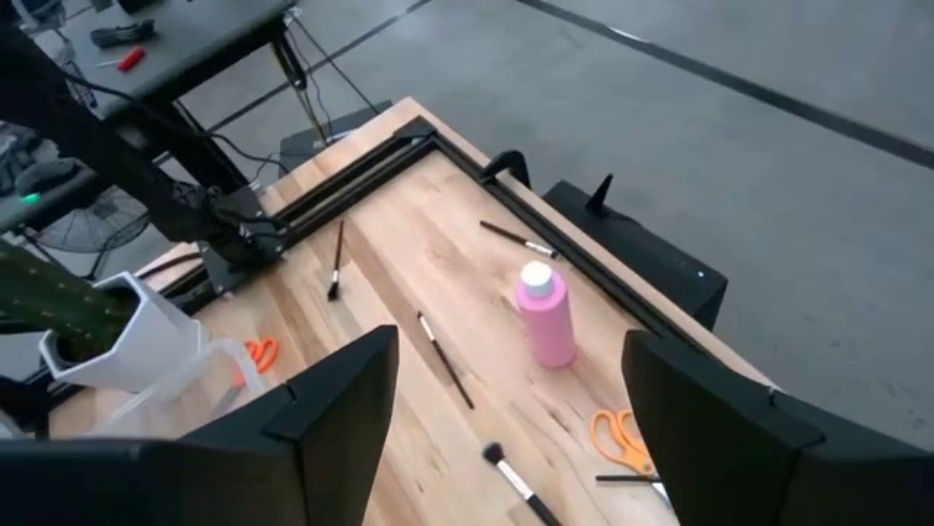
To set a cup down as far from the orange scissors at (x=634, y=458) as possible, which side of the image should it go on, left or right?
Left

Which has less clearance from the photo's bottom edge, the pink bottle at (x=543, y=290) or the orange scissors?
The orange scissors

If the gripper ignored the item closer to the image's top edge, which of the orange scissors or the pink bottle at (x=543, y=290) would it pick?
The orange scissors

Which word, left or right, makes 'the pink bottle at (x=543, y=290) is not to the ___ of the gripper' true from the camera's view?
Left

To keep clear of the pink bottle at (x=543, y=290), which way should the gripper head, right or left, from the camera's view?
Left

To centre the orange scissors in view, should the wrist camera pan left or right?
Right

